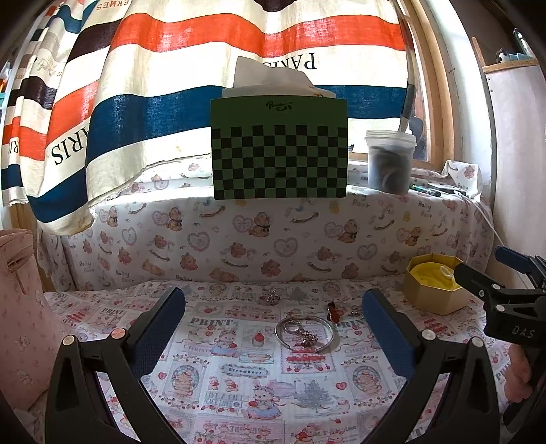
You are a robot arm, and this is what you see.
Give me the depth of the surface at (107, 217). Measure in cm.
Answer: ~29.1 centimeters
what depth is the surface at (327, 158) at
Measure in cm.
Answer: ~24.6 centimeters
The surface at (97, 249) — depth (cm)?
Answer: ~30.8 centimeters
How far does the surface at (204, 73) sit from the surface at (97, 249) (cm)?
Answer: ~37.2 centimeters
